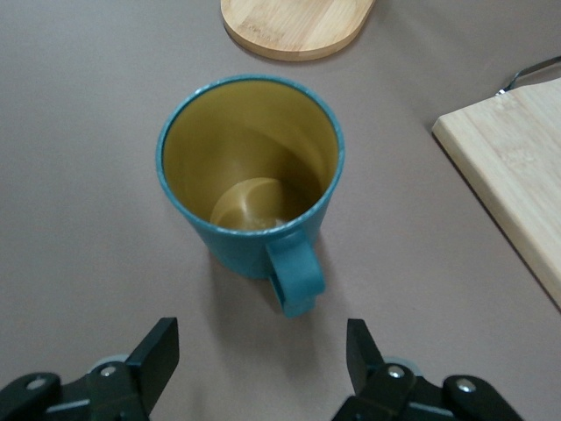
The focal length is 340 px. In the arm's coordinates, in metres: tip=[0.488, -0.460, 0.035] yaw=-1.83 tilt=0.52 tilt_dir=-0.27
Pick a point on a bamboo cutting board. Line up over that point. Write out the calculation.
Bamboo cutting board: pixel (279, 30)
Spot straight below the gripper: (266, 348)
Error right in the image ≈ 0.012 m
Error up in the image ≈ 0.265 m
Image right, in the arm's axes = (cos(yaw), sin(yaw)) = (cos(-1.83), sin(-1.83)) = (-0.256, -0.967)
Image up, in the arm's axes = (-sin(yaw), cos(yaw)) = (0.967, -0.256)
Move = error right × image right + error up × image up = 0.012 × (-0.256, -0.967) + 0.265 × (0.967, -0.256) = (0.253, -0.079) m
New position = tip + move = (0.488, -0.460) + (0.253, -0.079) = (0.741, -0.539) m
Distance to move = √(0.253² + (-0.079)²) = 0.265 m
Lined up before moving (within 0.02 m)? 0.265 ≥ 0.02, so no
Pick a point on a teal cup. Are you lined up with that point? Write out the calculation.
Teal cup: pixel (250, 153)
Spot straight below the gripper: (266, 348)
Error right in the image ≈ -0.009 m
Error up in the image ≈ 0.116 m
Image right, in the arm's axes = (cos(yaw), sin(yaw)) = (cos(-1.83), sin(-1.83)) = (-0.256, -0.967)
Image up, in the arm's axes = (-sin(yaw), cos(yaw)) = (0.967, -0.256)
Move = error right × image right + error up × image up = -0.009 × (-0.256, -0.967) + 0.116 × (0.967, -0.256) = (0.114, -0.021) m
New position = tip + move = (0.488, -0.460) + (0.114, -0.021) = (0.602, -0.481) m
Distance to move = √(0.114² + (-0.021)²) = 0.116 m
Lined up (within 0.02 m)? 0.116 ≥ 0.02, so no
